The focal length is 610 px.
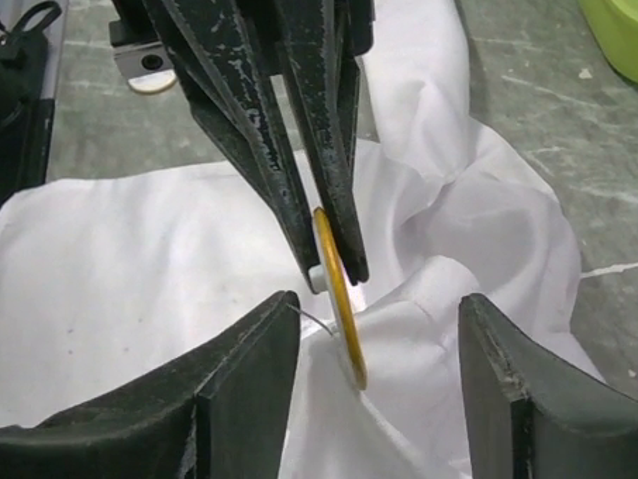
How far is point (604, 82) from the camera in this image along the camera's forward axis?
18.59 inches

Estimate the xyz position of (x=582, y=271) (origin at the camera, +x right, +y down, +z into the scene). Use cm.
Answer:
(17.3, 2.1, 38.4)

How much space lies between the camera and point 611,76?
0.475 m

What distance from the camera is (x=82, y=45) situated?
570 mm

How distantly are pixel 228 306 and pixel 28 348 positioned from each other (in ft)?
0.397

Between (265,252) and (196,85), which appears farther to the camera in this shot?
(265,252)

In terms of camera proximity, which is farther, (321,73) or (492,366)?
(321,73)

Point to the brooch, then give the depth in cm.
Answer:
(338, 297), 13.7 cm

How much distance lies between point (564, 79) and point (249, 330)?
0.447 metres

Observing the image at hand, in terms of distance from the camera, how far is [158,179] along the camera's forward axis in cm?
46.0

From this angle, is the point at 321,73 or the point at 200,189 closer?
the point at 321,73

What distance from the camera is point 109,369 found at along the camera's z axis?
37.9cm

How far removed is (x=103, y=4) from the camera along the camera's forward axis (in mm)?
599

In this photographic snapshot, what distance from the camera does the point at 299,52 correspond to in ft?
0.446

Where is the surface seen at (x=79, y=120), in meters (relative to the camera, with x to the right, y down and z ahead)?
(-0.189, -0.096, 0.517)

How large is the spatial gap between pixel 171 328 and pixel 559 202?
0.274 meters

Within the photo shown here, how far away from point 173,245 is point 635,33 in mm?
357

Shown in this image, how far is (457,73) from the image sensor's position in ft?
1.433
